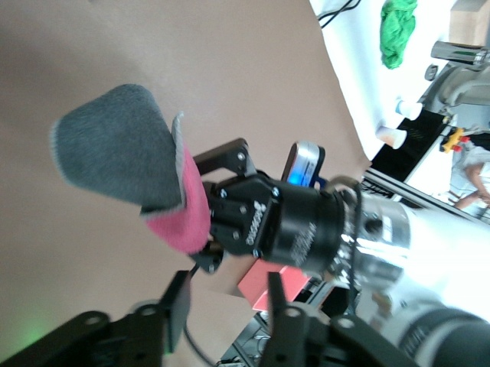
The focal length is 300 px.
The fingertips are 435mm off the tabletop.
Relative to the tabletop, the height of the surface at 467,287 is 517mm.
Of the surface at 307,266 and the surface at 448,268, the surface at 448,268 is higher.
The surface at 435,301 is 505mm above the tabletop.
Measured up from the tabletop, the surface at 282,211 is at 397mm.
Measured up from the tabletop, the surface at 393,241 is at 462mm.
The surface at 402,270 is 477mm above the tabletop.
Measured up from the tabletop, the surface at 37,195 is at 0mm.
